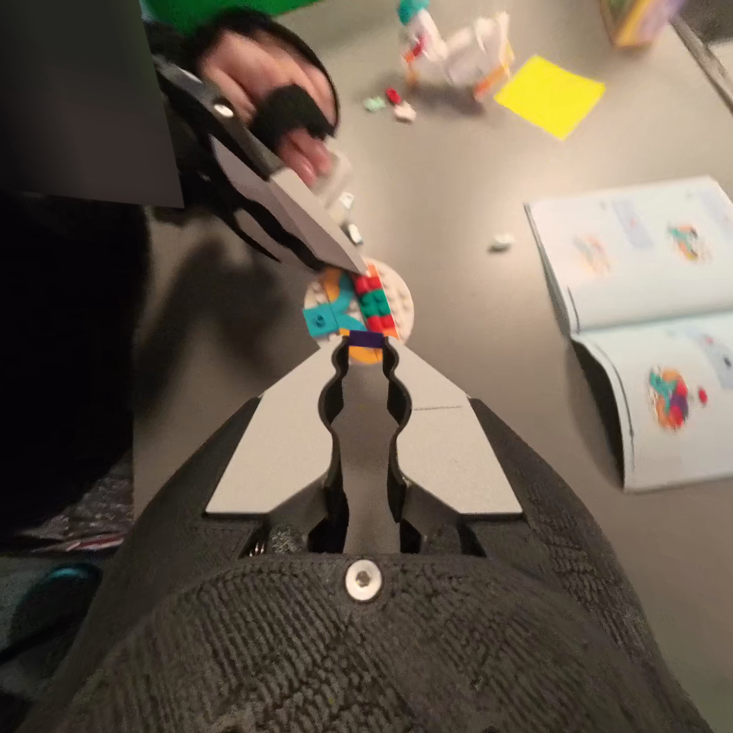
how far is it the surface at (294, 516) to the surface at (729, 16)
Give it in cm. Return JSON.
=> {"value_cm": 63.9}
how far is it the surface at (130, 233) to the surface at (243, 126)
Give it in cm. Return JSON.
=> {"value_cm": 17.7}
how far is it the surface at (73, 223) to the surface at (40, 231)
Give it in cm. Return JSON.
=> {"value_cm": 2.3}
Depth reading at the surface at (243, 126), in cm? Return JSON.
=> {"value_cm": 15.1}
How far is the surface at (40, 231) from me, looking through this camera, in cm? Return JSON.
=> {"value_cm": 17.2}
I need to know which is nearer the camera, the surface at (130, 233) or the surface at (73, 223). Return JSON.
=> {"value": "surface at (73, 223)"}
